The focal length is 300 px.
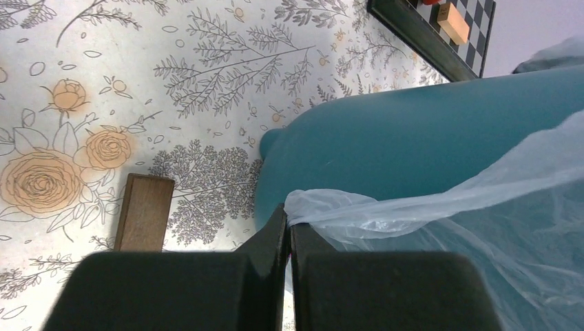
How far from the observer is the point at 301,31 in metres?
0.298

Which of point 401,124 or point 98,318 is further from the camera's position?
point 401,124

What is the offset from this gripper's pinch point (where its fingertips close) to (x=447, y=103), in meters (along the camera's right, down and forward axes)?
(0.090, -0.056, 0.018)

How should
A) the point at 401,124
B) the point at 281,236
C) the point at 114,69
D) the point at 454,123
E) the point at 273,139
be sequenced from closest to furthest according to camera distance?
the point at 281,236 → the point at 454,123 → the point at 401,124 → the point at 114,69 → the point at 273,139

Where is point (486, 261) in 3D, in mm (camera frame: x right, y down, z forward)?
(82, 39, 124)

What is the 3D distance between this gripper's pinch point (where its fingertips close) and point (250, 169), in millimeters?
137

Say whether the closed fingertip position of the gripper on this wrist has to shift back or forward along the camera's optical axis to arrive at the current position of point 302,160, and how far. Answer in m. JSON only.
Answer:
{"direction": "forward", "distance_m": 0.067}

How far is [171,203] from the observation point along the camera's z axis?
0.235m

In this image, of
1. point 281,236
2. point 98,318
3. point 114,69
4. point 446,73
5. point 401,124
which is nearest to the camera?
point 98,318

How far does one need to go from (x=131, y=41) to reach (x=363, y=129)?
0.169 metres

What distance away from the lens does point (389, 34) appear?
399 mm

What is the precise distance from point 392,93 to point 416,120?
56mm

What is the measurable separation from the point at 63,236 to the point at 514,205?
252 millimetres

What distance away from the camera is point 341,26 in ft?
1.101

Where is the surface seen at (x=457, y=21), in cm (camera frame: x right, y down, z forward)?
(23.1, -20.7, 41.2)

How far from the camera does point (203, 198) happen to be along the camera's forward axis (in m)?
0.252

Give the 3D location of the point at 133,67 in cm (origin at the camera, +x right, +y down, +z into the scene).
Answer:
(-11.1, -7.0, 20.5)

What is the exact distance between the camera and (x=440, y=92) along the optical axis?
183mm

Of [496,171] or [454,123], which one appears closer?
[496,171]

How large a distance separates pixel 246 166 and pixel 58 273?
0.156 meters

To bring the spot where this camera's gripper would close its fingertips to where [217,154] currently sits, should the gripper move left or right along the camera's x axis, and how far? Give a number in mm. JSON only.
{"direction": "left", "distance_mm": 63}

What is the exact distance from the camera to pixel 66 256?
7.60 inches

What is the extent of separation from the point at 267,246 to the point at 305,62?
0.256 metres

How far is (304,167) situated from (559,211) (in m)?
0.139

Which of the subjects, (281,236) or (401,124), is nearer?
(281,236)

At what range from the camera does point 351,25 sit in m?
0.347

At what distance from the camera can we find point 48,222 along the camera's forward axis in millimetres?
185
